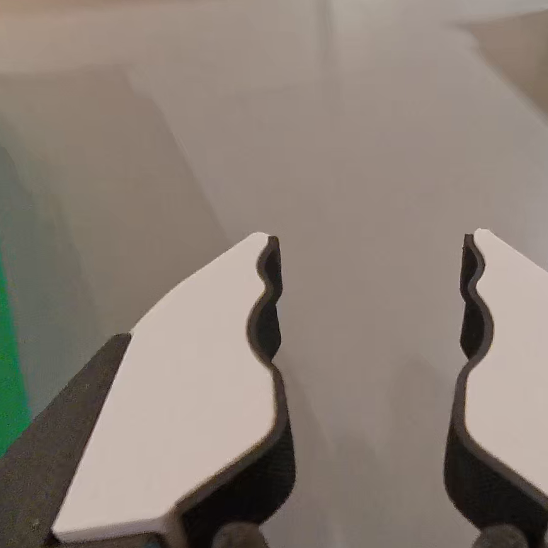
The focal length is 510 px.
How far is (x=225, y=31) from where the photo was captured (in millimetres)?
367

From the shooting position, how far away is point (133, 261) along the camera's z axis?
242mm

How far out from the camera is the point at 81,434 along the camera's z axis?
0.08 meters

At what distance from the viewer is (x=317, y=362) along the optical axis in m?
0.21

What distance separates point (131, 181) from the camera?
0.27 m

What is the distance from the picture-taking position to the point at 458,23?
1.284 ft

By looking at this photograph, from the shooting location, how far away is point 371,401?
0.20m

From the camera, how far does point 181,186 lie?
0.27 metres
